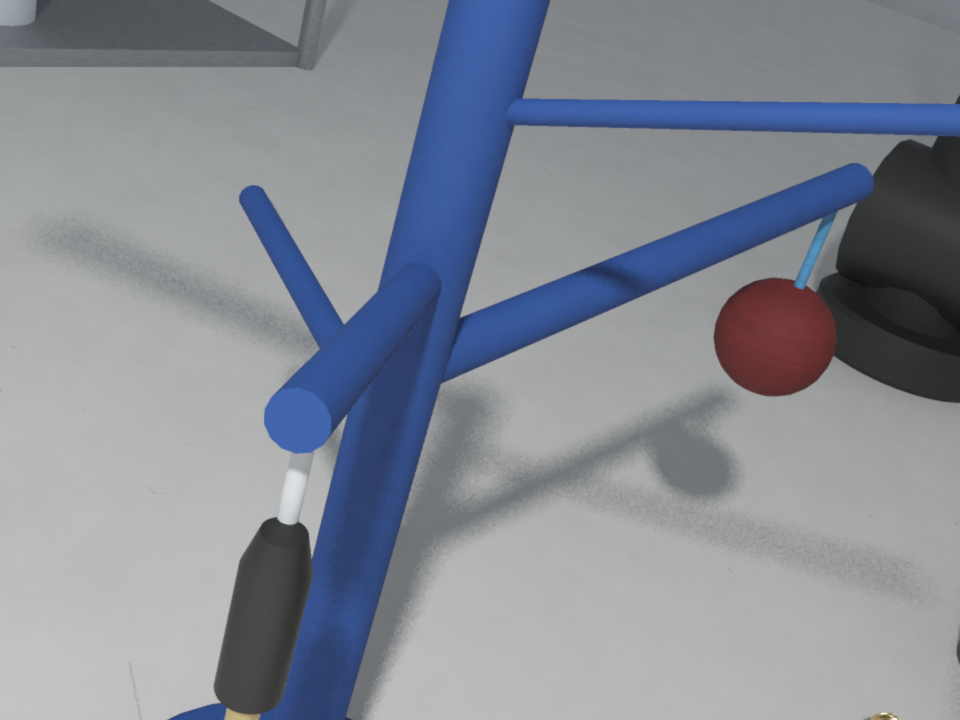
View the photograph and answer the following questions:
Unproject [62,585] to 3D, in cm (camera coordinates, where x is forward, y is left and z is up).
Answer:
(40.3, 15.0, -8.1)

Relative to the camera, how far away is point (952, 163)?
0.752m

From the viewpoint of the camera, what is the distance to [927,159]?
76.7cm

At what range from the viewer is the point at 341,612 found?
0.269m

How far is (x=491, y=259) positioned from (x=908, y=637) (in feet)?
1.257

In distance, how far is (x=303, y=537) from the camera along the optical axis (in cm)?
16.7

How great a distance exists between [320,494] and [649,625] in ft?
0.498

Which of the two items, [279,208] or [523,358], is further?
[279,208]

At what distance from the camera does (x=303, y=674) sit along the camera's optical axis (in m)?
0.280

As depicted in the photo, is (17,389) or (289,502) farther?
(17,389)

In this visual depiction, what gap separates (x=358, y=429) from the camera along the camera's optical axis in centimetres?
24.8

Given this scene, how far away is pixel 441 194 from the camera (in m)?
0.221

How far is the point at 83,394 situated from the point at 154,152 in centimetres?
32.9

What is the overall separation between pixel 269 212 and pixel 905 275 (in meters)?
0.558

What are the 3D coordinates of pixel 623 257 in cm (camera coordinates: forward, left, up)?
(28.9, -3.7, 2.6)

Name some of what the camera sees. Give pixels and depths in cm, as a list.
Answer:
- ball (775, 337): 35.8 cm

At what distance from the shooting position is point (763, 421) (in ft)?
2.204

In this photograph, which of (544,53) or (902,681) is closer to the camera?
(902,681)
